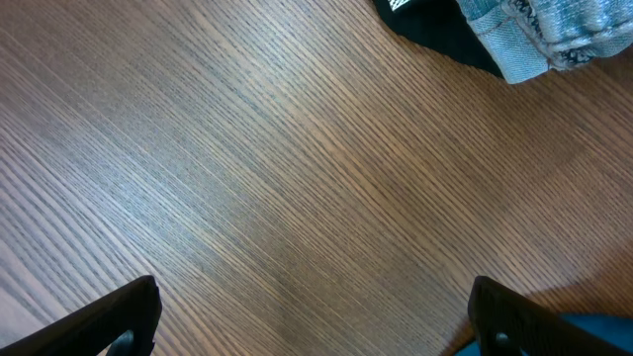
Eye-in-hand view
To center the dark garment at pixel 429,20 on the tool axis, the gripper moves 5.4 centimetres right and 7.3 centimetres up.
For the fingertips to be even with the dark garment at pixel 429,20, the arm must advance 10.0 centimetres.
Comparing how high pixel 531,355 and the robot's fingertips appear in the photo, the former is lower.
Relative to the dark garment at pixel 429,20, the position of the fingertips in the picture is lower.
